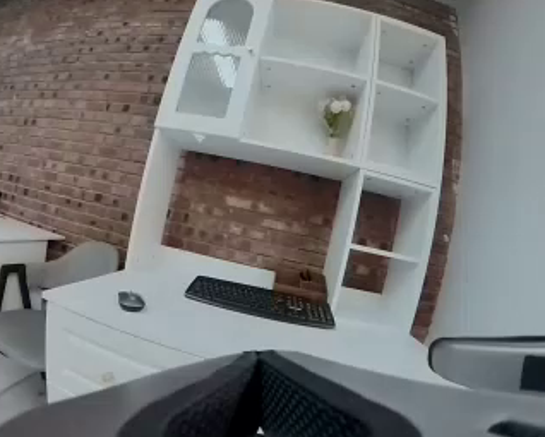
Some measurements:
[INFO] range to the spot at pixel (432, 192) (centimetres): 82.0
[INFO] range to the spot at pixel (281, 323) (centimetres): 68.8
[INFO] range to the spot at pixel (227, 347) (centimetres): 48.2
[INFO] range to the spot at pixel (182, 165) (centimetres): 112.5
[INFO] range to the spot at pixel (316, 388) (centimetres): 7.8
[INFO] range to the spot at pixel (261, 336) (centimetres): 56.9
